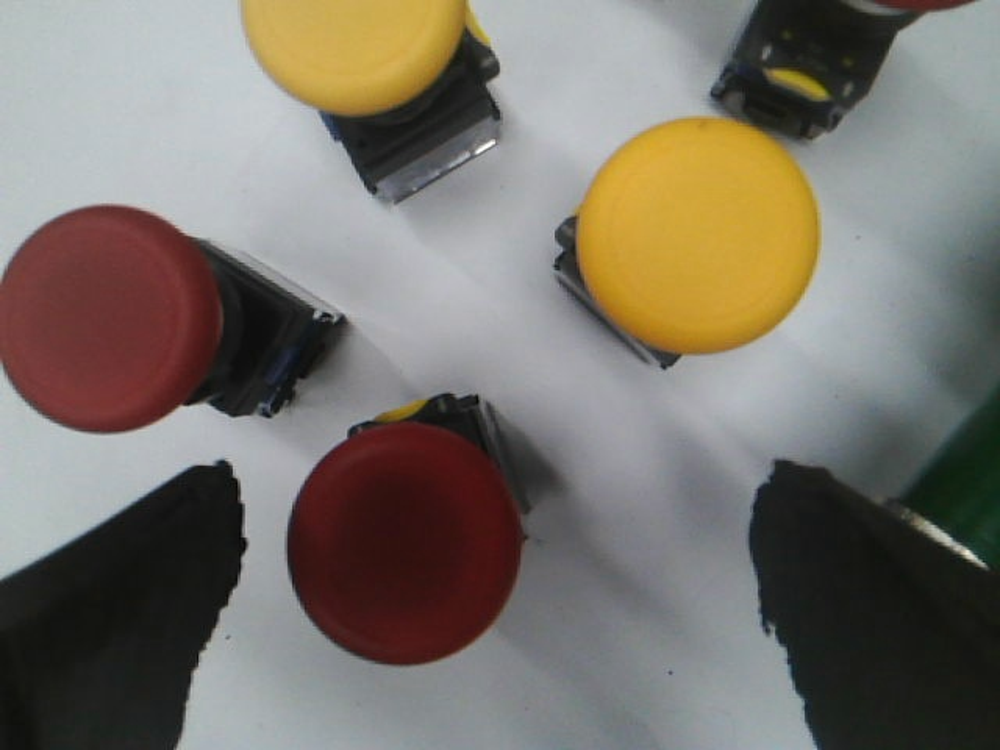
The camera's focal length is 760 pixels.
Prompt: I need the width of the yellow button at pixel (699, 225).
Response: Approximately 38 mm.

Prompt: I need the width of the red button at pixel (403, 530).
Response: Approximately 37 mm.

